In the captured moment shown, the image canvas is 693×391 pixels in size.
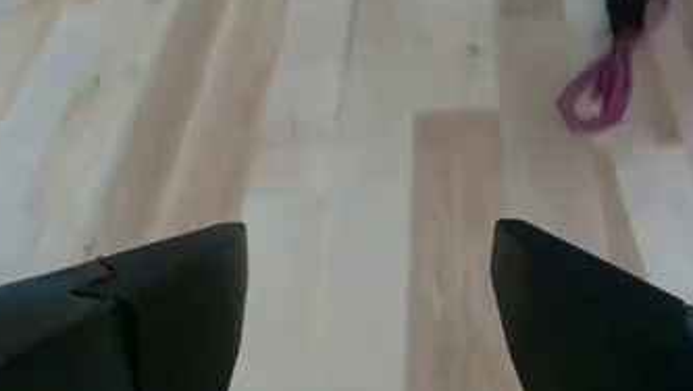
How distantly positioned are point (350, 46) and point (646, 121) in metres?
0.176

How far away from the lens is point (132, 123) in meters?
0.405

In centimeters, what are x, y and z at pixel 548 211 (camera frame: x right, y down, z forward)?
(9.8, 0.7, 33.8)

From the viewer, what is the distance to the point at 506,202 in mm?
344

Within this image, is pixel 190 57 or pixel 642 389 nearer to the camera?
pixel 642 389

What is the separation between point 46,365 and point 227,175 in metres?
0.326

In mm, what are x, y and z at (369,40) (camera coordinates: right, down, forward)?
(14, -99, 426)

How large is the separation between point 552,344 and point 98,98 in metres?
0.392

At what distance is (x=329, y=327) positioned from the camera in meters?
0.315

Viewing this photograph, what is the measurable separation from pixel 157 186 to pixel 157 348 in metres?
0.316

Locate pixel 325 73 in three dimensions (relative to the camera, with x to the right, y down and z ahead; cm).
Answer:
(-1.3, -7.6, 41.2)

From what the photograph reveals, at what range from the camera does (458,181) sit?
1.161 ft

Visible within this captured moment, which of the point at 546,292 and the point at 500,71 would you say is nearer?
the point at 546,292

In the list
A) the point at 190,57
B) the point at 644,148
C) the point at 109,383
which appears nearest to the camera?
the point at 109,383

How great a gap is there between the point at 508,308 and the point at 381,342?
213 mm

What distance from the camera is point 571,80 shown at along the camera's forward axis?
0.387 m

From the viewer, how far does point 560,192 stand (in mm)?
344

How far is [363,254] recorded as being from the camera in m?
0.335

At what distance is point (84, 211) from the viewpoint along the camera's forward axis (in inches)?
14.56

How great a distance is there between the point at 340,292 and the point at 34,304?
0.869 feet

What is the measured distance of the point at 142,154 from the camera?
0.390m

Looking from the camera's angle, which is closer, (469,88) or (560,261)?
(560,261)

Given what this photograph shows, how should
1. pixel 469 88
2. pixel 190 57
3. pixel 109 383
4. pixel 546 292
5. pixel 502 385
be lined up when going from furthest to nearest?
pixel 190 57 → pixel 469 88 → pixel 502 385 → pixel 546 292 → pixel 109 383
